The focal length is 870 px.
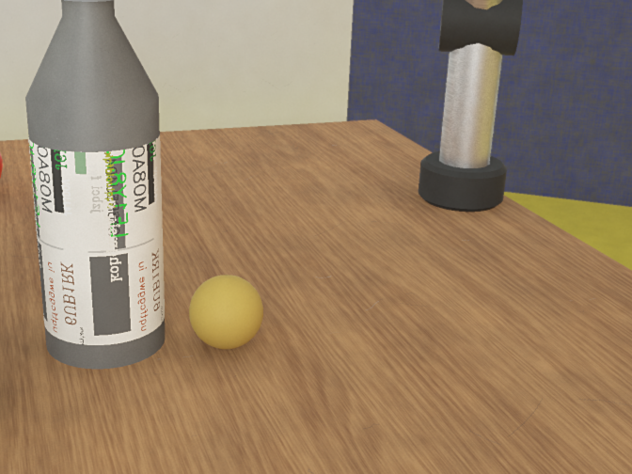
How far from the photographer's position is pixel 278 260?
62.7cm

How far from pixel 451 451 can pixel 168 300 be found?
222mm

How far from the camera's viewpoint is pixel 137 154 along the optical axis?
445 millimetres

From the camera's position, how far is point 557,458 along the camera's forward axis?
0.419 m

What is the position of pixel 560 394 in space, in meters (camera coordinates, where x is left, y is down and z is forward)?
(-0.133, 0.085, 0.474)

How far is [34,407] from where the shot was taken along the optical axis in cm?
44.0

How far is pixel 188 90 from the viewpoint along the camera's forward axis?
105.5cm

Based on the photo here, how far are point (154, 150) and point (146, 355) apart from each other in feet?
0.386

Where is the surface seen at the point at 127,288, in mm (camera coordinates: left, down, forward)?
(101, 28, 466)

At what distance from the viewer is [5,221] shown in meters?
0.677

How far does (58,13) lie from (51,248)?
1.944 ft

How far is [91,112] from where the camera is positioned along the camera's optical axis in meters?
0.425

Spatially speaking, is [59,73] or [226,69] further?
[226,69]

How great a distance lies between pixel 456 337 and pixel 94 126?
9.79 inches

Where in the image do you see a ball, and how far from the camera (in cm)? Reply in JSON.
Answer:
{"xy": [226, 311], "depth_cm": 48.0}

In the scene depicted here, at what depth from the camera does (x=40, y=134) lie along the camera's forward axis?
435 millimetres
